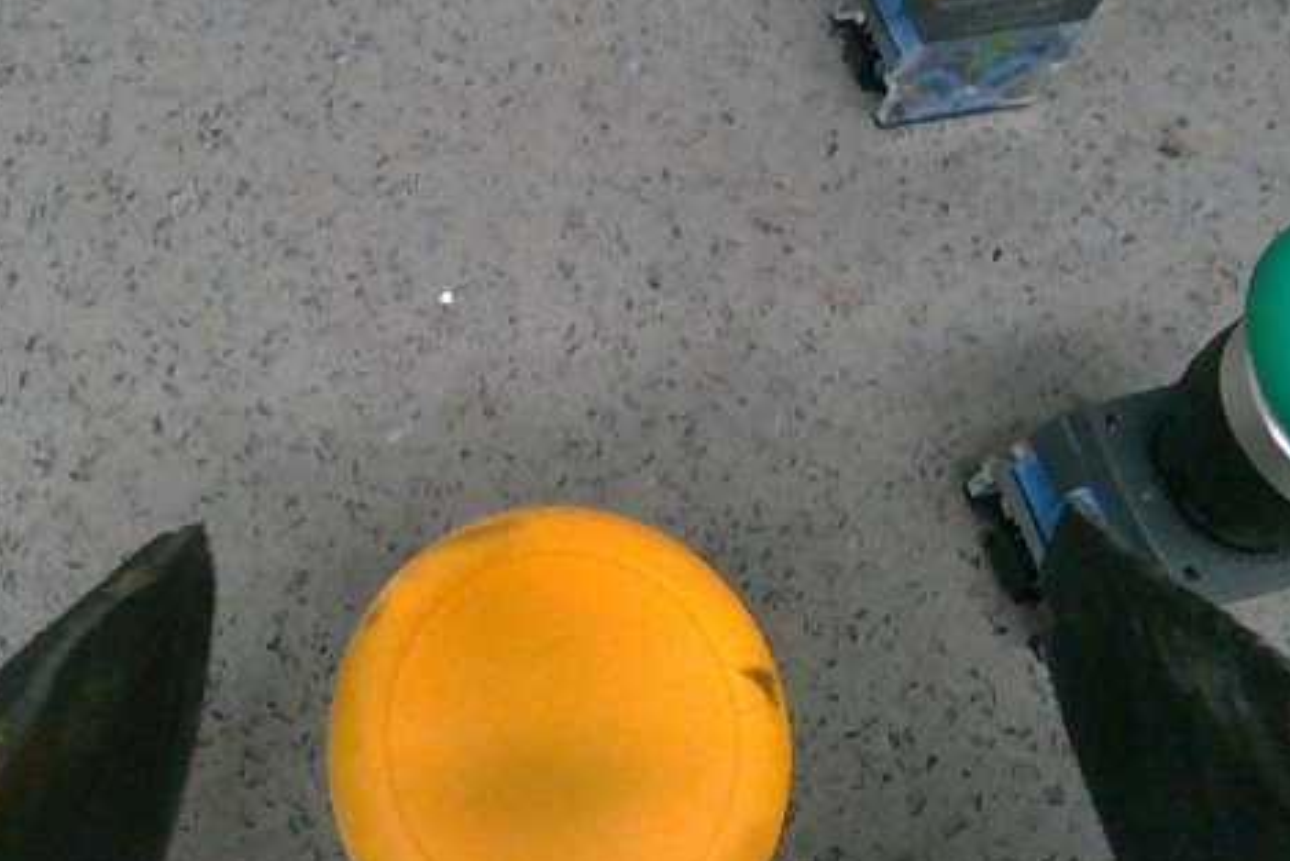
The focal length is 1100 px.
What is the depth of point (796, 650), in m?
0.162
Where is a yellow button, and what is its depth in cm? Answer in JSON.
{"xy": [559, 744], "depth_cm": 8.6}
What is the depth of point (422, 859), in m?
0.083
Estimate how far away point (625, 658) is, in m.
0.089
